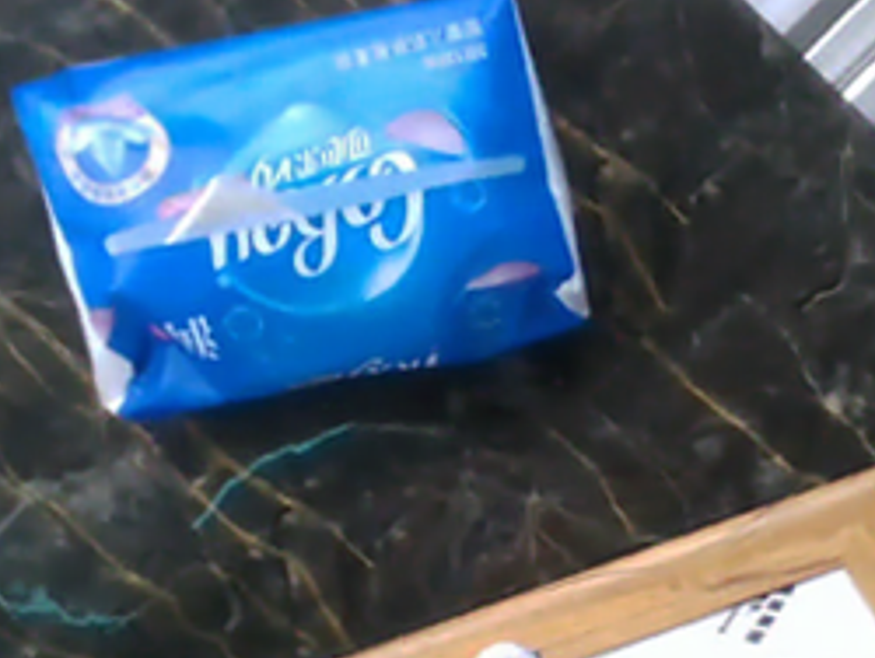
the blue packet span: 13.8 centimetres.
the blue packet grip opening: 9.6 centimetres.
